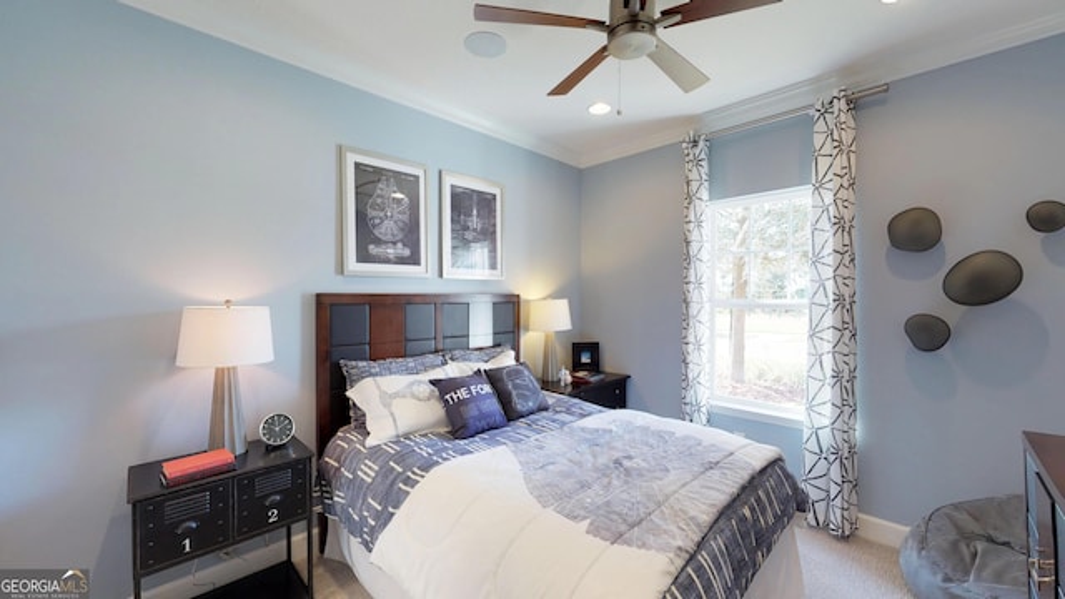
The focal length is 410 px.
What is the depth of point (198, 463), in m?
1.76
